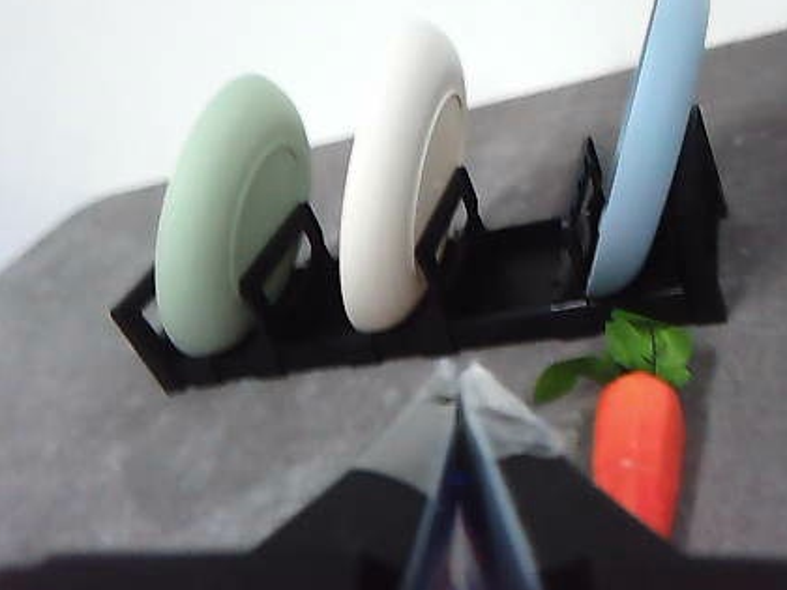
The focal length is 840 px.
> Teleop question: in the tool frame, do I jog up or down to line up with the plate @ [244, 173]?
Move down.
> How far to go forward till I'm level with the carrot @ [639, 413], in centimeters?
21 cm along the approach axis.
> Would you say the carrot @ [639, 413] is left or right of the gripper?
Pretty sure it's right.
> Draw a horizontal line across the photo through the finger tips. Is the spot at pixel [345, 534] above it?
No.
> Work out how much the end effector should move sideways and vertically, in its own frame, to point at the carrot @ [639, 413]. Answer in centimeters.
Shift 8 cm right and 14 cm down.
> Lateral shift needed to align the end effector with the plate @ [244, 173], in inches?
Looks like 5 in left.
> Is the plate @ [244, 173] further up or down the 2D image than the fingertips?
The plate @ [244, 173] is further up in the 2D image.
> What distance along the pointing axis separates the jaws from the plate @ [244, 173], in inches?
Around 15 in to go.
